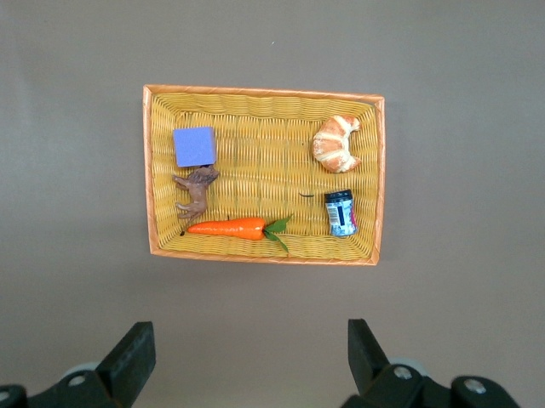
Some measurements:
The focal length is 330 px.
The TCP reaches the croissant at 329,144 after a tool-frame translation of 0.11 metres right, 0.12 metres up and 0.40 metres forward.
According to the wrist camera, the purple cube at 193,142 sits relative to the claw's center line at 0.12 metres up.
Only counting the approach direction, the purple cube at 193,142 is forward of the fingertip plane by 0.39 metres.
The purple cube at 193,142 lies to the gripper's left.
